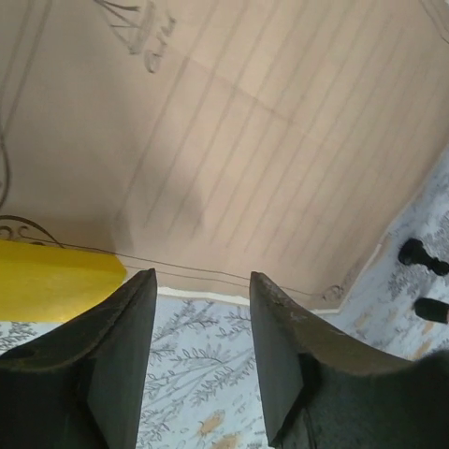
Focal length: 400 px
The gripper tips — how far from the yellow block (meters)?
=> The yellow block is 0.058 meters away.
